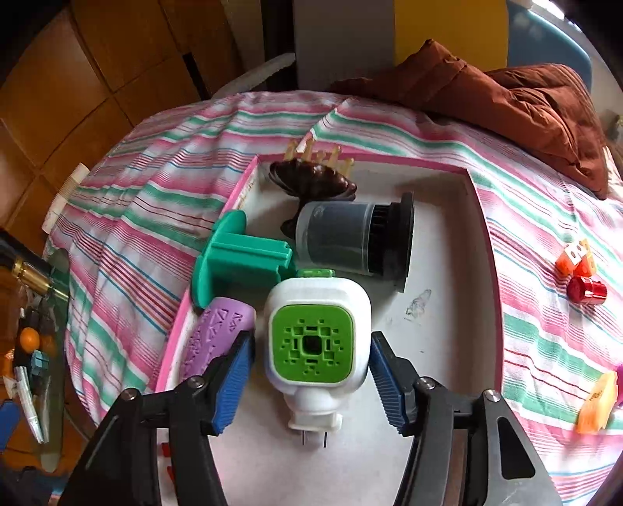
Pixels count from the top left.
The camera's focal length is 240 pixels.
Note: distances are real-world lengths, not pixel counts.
Prompt: Please compute the straight-line distance between the point at x=245, y=391 and the point at x=176, y=210. Round it.
Response: 0.21 m

Prompt: depth from camera for the point at x=332, y=410
Round it.
Response: 0.10 m

Prompt: Guess how far the point at x=176, y=210 is from the lens. Round it.
Response: 0.24 m

Prompt: Looking at this photo, would you say the point at x=245, y=391 is nearer to the camera than the point at x=240, y=294? Answer yes or no.
Response: yes

Prompt: Is the separation between the point at x=375, y=324 and the camera under 0.06 m? Answer yes or no.
Response: no

Prompt: What's the z-distance of the point at x=385, y=118 from the camera? Round it.
Response: 0.25 m

Prompt: Would you say the point at x=249, y=324 sits under 0.3 m away from the camera? Answer yes or no.
Response: yes

